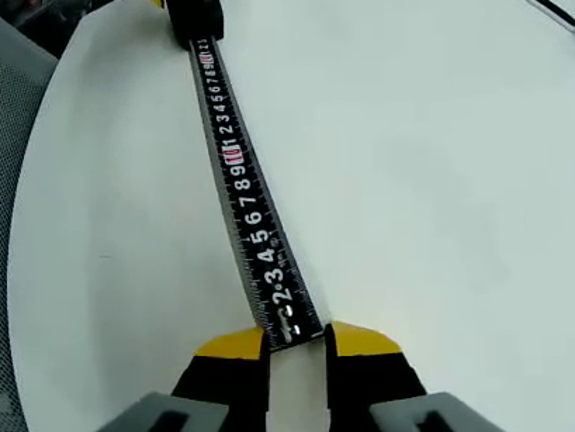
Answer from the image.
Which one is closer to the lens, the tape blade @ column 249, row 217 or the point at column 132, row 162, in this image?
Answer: The tape blade @ column 249, row 217.
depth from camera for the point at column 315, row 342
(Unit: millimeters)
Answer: 130 mm.
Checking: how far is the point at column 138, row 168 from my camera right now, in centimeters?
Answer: 17.9 cm.
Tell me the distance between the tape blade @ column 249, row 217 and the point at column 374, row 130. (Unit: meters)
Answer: 0.095 m.
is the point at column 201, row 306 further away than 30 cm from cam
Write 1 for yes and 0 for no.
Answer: 0
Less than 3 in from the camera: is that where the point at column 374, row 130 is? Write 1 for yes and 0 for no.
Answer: 0
